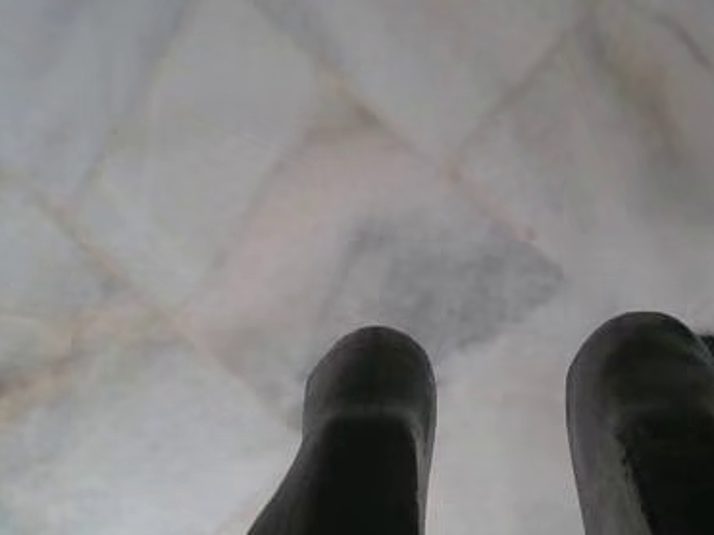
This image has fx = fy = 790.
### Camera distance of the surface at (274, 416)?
62.2 centimeters

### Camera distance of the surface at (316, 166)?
62.3 centimeters

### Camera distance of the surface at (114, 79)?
66.4 centimeters

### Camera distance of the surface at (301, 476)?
7.2 centimeters

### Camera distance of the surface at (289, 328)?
62.2 centimeters

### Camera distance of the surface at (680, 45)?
56.7 centimeters

